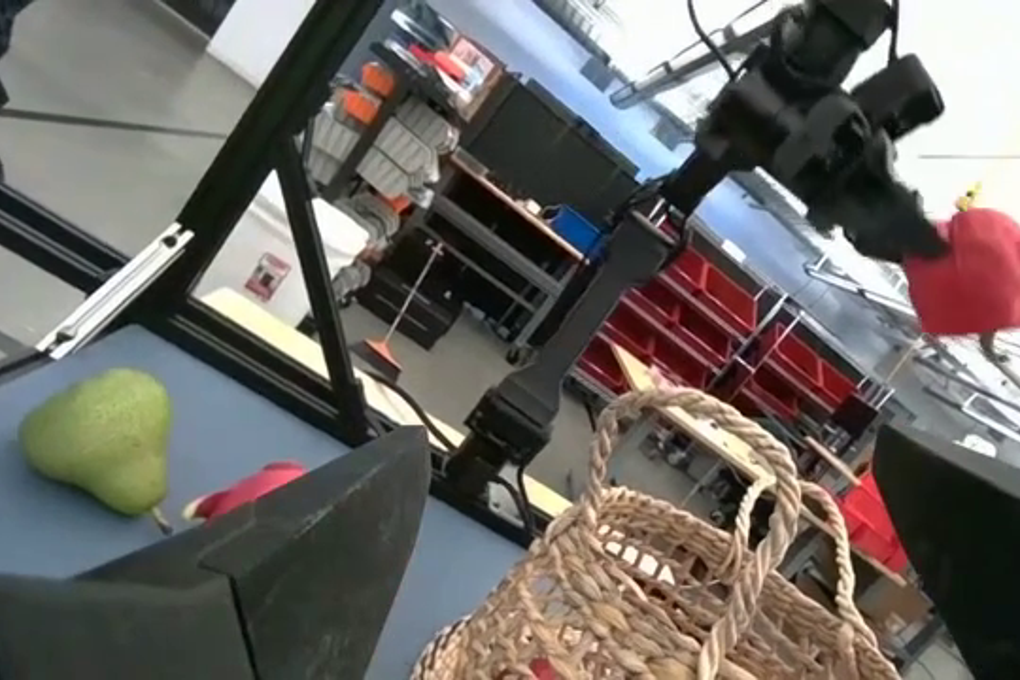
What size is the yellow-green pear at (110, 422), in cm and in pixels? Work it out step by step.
Actual size ≈ 7.7 cm
Opposite edges: (79, 486), (136, 371)
Apparent size = √((136 − 79)² + (486 − 371)²) = 128 px
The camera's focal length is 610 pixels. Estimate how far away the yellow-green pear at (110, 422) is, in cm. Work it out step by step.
Distance = focal length × actual size / apparent size = 610 × 7.7 / 128 = 36.7 cm
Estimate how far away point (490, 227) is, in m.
3.833
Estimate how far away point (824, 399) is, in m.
4.635
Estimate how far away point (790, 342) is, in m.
4.560
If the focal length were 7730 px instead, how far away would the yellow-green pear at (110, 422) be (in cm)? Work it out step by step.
Distance = focal length × actual size / apparent size = 7730 × 7.7 / 128 = 465.0 cm
